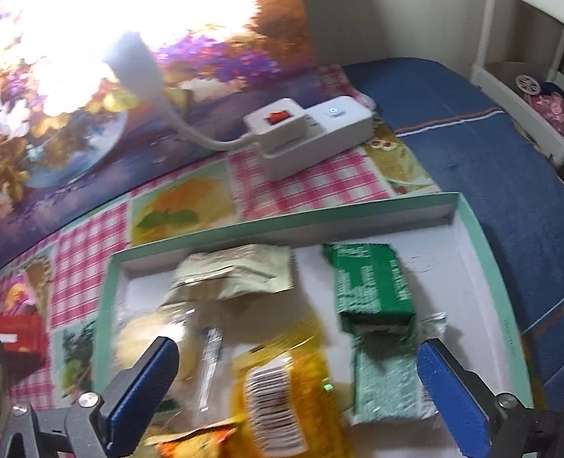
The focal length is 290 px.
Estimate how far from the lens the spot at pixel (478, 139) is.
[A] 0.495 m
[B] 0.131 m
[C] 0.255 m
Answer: [C]
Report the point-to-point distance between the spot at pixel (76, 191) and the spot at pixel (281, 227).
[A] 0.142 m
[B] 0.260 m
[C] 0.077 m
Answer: [B]
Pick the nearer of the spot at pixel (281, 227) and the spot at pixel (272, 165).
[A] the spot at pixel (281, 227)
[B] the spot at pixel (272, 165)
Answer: [A]
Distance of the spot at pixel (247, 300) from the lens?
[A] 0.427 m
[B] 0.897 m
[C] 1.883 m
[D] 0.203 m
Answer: [D]
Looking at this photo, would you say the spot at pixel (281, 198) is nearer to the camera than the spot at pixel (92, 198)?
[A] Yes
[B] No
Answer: [A]
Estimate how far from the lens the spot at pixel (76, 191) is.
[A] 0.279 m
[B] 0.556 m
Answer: [A]
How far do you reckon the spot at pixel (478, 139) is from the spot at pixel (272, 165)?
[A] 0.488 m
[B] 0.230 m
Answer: [B]
